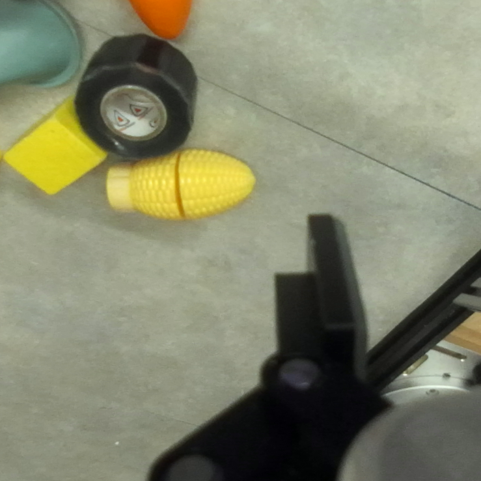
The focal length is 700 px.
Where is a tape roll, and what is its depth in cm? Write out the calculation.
Position in the image: (138, 84)
Endpoints: (128, 158), (142, 35)
Apparent span = sqrt((142 - 128)^2 + (158 - 35)^2) = 124 px
Physical span: about 6.2 cm
Distance = focal length * physical span / apparent span = 700 * 6.2 / 124 = 35.0 cm
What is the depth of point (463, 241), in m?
0.434
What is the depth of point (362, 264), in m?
0.451
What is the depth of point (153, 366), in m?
0.538
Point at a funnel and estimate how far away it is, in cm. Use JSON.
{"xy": [21, 30], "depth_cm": 32.3}
